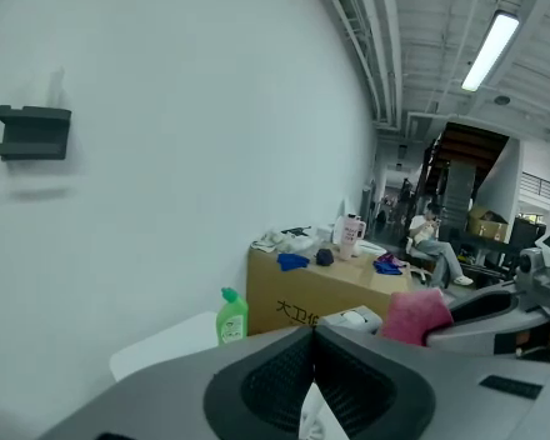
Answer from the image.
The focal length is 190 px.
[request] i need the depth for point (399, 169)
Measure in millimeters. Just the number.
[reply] 3849
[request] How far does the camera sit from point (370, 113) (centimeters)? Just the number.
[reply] 264
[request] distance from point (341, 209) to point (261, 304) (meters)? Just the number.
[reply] 1.68
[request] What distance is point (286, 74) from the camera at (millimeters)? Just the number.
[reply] 901
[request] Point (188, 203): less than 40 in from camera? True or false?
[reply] true
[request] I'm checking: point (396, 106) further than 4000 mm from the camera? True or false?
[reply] false
